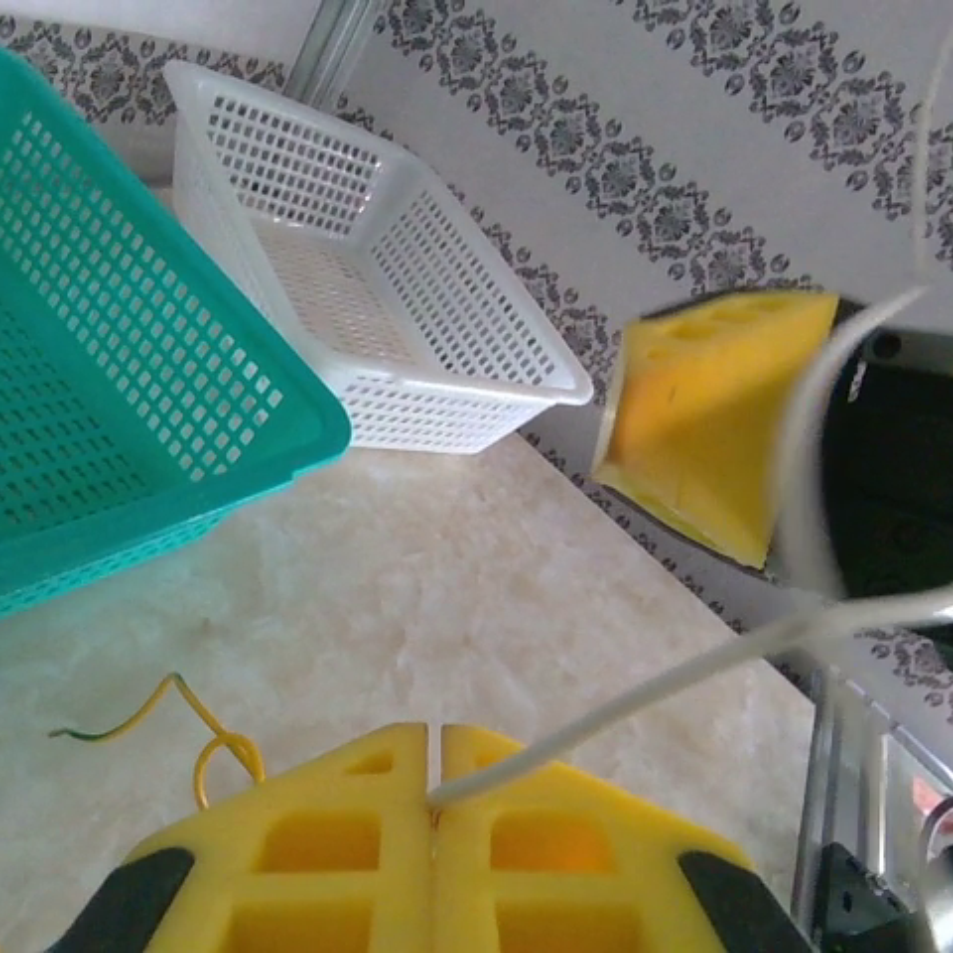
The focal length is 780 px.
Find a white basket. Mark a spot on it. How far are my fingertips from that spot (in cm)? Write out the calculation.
Where the fingertips would meet: pixel (434, 768), depth: about 9.4 cm
White basket: pixel (386, 286), depth: about 72.7 cm
Forward = object depth - fingertip depth = 72.7 - 9.4 = 63.3 cm
Right of the fingertips: about -3.9 cm
Down from the fingertips: about -21.7 cm
Distance = sqrt(forward^2 + right^2 + down^2) = sqrt(63.3^2 + (-3.9)^2 + (-21.7)^2) = 67.0 cm
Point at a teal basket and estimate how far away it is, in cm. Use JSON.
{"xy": [50, 396], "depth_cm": 43.8}
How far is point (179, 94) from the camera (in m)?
0.563
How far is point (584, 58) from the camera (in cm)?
64.5
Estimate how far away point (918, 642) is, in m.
0.668
